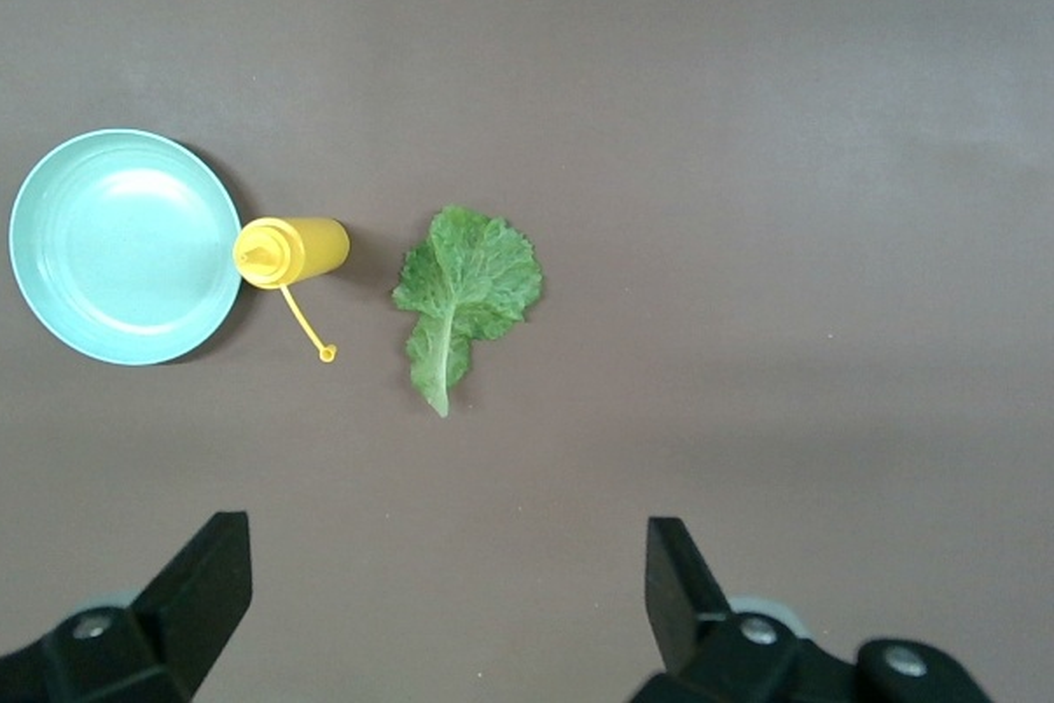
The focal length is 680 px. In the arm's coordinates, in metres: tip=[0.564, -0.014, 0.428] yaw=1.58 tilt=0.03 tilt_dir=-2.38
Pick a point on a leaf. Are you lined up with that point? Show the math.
Leaf: at (467, 284)
Where the gripper would land: (492, 310)
Gap right in the image ≈ -0.021 m
Gap up in the image ≈ 0.023 m
Image right, in the arm's axes = (cos(yaw), sin(yaw)) = (cos(1.58), sin(1.58)) = (-0.009, 1.000)
Image up, in the arm's axes = (-sin(yaw), cos(yaw)) = (-1.000, -0.009)
Move = gap right × image right + gap up × image up = -0.021 × (-0.009, 1.000) + 0.023 × (-1.000, -0.009) = (-0.023, -0.021) m
Target = tip + move = (0.564, -0.014) + (-0.023, -0.021) = (0.541, -0.035) m
Distance to move = √((-0.023)² + (-0.021)²) = 0.031 m
Lined up (within 0.02 m)? 0.031 ≥ 0.02, so no
